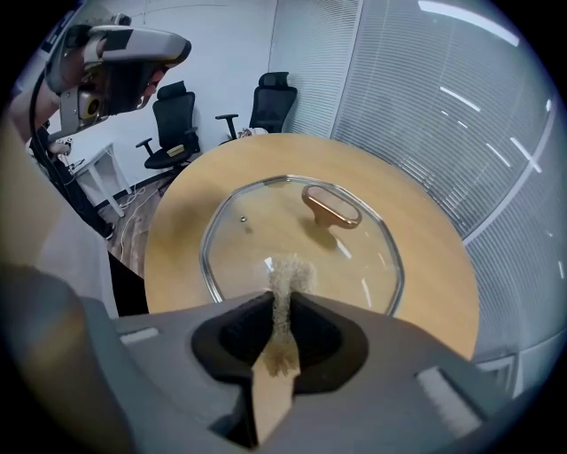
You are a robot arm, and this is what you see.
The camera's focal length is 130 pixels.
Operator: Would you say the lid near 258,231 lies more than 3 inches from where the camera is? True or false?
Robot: True
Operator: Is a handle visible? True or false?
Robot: True
